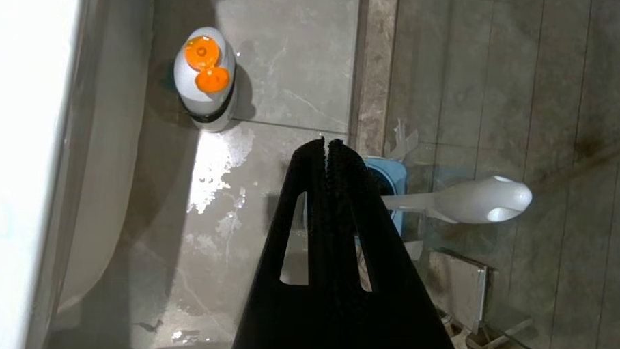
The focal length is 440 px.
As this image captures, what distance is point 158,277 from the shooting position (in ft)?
2.097

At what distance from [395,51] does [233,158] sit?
0.943ft

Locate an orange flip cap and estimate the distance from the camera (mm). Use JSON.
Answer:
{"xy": [203, 76], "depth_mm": 374}

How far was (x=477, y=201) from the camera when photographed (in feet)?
0.918

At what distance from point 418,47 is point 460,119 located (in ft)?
0.429

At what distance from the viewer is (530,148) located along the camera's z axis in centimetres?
72.2

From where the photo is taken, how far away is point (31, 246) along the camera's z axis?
22.8cm

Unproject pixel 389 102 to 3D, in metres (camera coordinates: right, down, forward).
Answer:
(0.114, -0.107, 0.651)

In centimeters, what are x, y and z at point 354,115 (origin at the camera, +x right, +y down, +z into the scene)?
(6.4, -8.9, 66.1)

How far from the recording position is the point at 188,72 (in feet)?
1.303

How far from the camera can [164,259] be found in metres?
0.641

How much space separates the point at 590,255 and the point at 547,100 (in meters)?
0.263

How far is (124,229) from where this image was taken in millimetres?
629

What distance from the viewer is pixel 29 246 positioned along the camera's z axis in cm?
22.7

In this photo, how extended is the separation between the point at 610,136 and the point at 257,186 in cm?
58.5

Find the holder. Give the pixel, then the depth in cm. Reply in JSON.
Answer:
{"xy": [390, 177], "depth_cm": 51.5}

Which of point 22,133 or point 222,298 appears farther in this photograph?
point 222,298

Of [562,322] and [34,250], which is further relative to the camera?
[562,322]
